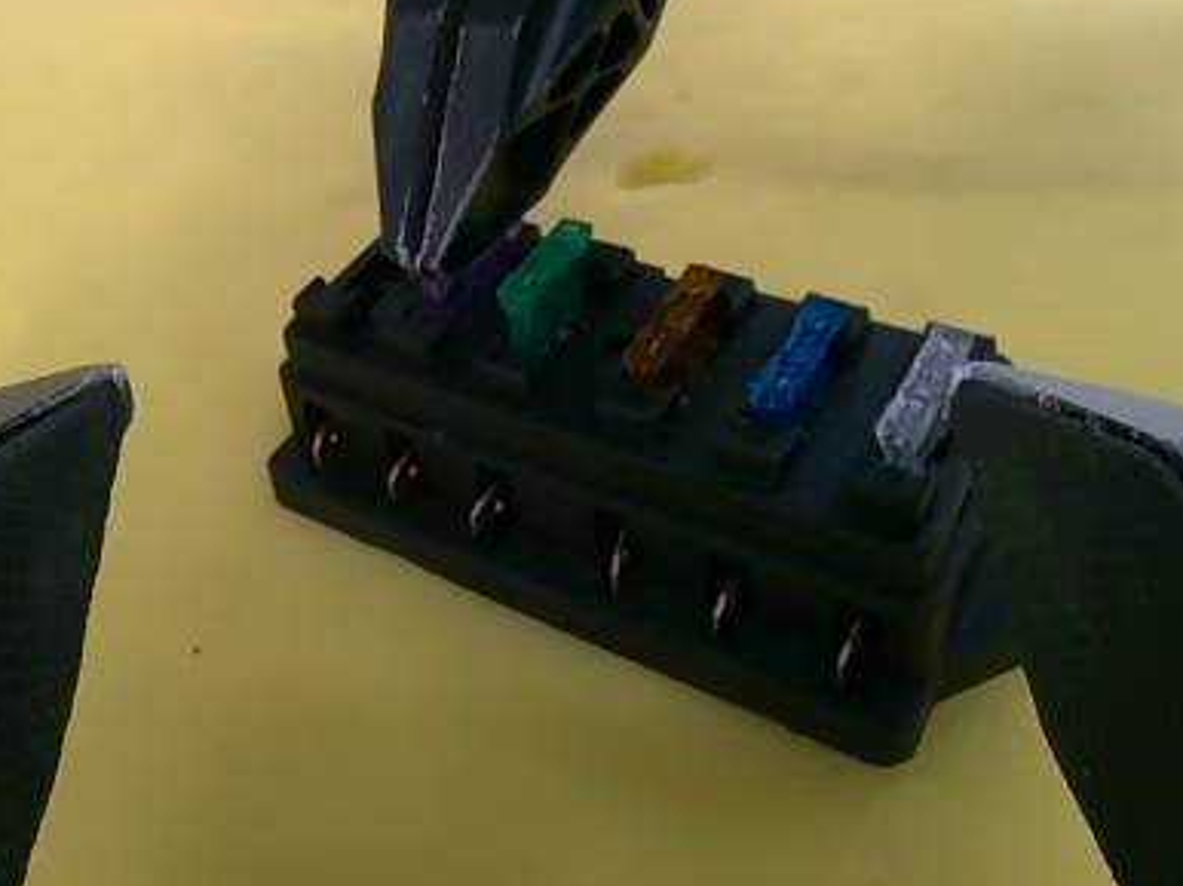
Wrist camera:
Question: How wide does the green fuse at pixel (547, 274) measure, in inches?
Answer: 0.4in

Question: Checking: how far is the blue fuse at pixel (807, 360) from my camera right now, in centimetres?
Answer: 14.9cm

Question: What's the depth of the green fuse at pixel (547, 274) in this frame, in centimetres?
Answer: 16.3cm

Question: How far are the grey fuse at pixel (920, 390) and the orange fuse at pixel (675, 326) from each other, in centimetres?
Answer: 3.1cm

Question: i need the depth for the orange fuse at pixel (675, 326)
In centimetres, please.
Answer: 15.6cm

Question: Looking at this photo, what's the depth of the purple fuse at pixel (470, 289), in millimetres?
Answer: 169mm

